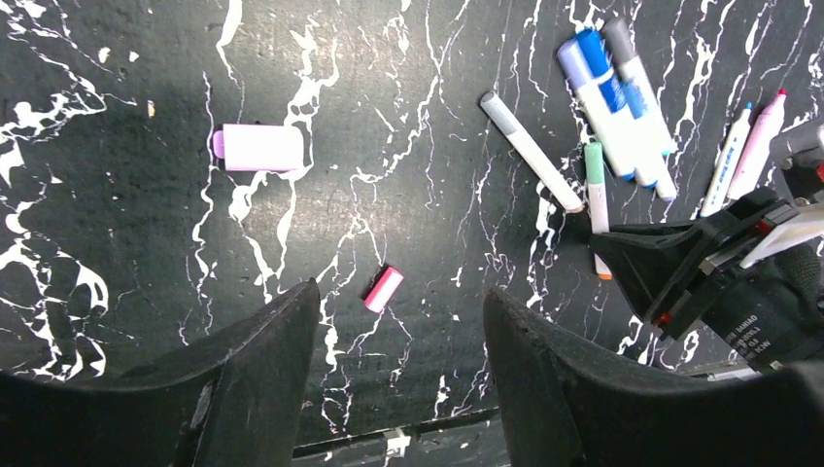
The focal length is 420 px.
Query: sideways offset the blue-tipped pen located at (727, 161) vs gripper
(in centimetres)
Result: Right by 29.4cm
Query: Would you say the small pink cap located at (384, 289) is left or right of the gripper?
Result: Left
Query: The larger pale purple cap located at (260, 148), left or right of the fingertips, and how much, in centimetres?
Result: Left by 7.3cm
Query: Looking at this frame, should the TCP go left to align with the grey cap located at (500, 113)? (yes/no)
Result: No
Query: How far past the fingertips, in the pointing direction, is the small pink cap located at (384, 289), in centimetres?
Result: 7.5cm
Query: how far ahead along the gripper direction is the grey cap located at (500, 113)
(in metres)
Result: 0.155m
